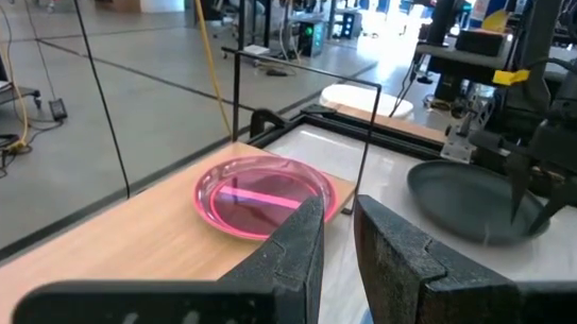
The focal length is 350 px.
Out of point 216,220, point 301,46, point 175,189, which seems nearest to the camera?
point 216,220

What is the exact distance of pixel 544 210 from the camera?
0.393 m

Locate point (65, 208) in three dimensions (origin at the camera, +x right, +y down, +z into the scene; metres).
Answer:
(-1.082, 0.227, 1.729)

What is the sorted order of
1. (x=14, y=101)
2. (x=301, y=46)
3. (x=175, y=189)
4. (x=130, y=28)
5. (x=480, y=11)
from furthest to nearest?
1. (x=130, y=28)
2. (x=301, y=46)
3. (x=14, y=101)
4. (x=480, y=11)
5. (x=175, y=189)

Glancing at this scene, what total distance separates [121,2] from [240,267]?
6.742 meters

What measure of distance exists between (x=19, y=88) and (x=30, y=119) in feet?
1.268

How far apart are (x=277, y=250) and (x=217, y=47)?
15.057 ft

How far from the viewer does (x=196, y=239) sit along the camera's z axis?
13.41 inches

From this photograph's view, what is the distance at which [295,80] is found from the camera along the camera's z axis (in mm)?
3745

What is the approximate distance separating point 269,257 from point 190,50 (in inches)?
186.57

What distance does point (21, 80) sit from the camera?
3.007m

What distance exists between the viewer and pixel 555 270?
0.400 meters

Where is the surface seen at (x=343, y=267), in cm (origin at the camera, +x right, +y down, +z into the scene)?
(6.2, 11.8, 38.5)

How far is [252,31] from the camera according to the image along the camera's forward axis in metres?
4.013

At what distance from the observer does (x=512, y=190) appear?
0.403 m

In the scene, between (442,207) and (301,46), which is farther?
(301,46)

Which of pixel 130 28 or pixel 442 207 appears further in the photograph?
pixel 130 28

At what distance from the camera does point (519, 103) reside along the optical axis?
52.1cm

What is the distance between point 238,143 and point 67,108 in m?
2.728

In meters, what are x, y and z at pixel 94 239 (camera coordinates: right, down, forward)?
(-0.181, 0.072, 0.331)

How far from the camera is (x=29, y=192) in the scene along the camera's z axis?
181.2 cm

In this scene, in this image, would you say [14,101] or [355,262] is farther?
[14,101]

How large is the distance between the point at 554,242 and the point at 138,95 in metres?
3.155
